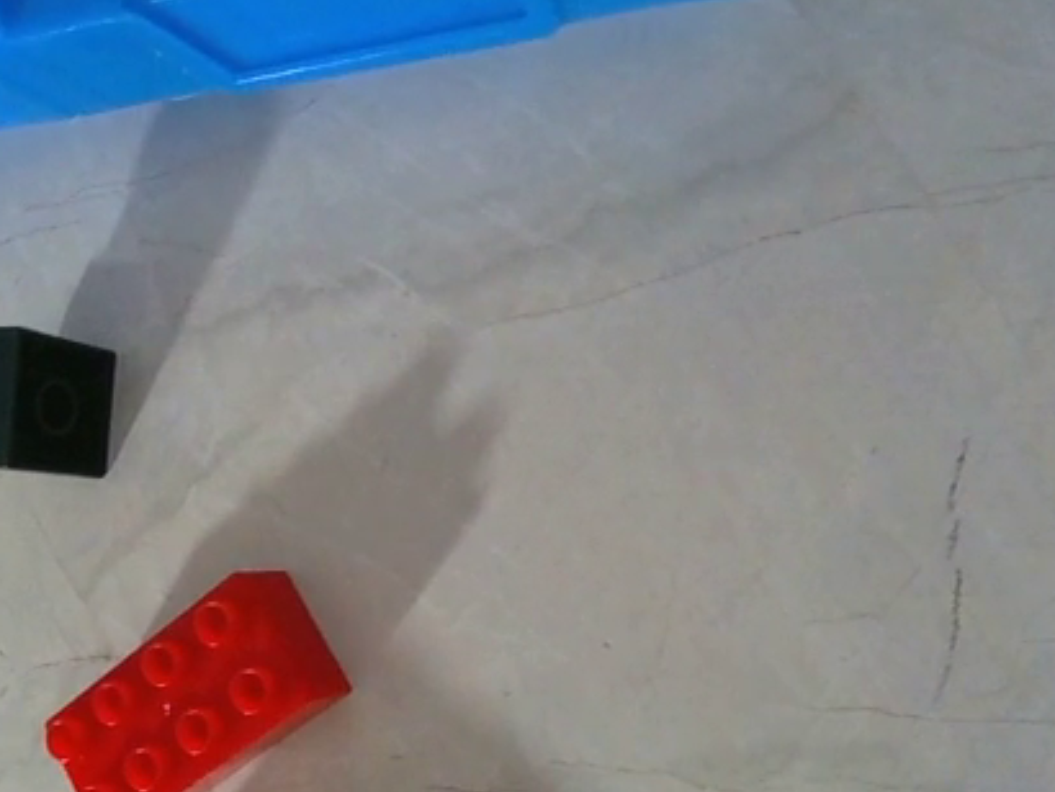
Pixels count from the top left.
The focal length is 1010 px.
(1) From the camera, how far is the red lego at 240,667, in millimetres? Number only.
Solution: 206
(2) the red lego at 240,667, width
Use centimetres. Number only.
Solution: 3.0
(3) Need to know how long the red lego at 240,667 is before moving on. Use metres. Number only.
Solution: 0.066
